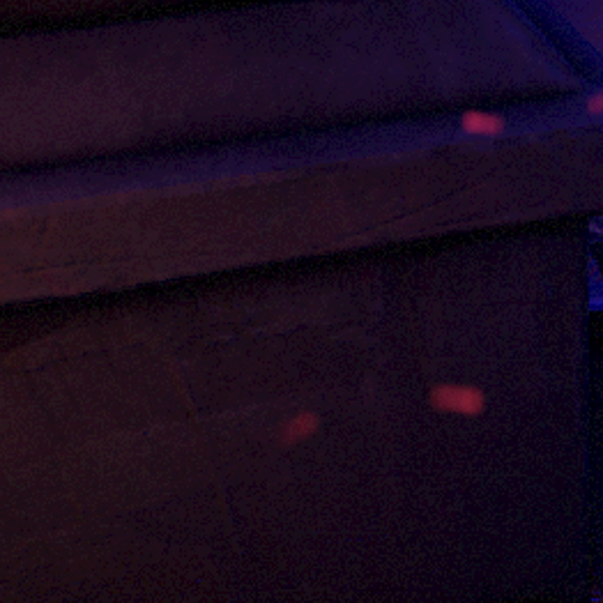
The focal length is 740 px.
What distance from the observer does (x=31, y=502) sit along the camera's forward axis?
15.6ft

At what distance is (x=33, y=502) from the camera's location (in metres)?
4.74

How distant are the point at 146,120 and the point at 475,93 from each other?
147cm

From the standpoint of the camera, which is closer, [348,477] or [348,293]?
[348,293]

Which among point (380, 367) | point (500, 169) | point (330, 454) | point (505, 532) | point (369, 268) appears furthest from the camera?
point (505, 532)

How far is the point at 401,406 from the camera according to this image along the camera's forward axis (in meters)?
4.30

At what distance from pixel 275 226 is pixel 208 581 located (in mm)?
2859

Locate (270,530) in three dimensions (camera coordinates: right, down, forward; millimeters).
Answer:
(-136, 1414, 4912)

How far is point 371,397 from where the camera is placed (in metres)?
4.26

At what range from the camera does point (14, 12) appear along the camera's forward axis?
11.7 ft

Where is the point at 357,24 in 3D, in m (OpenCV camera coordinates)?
(0.27, -1.29, 3.35)

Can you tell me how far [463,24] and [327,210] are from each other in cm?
109

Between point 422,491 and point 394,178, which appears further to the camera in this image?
point 422,491

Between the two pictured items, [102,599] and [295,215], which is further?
[102,599]

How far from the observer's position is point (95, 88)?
3502 millimetres

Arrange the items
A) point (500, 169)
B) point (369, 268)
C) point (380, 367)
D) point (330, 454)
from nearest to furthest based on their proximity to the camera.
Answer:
point (500, 169)
point (369, 268)
point (380, 367)
point (330, 454)

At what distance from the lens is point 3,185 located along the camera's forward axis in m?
3.45

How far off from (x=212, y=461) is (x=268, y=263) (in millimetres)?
1594

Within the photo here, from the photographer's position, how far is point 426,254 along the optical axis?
146 inches

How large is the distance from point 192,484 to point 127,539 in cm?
60

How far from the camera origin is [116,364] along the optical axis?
415 cm

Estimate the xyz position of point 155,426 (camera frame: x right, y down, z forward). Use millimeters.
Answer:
(-738, 665, 4397)

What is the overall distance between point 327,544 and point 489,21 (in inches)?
135
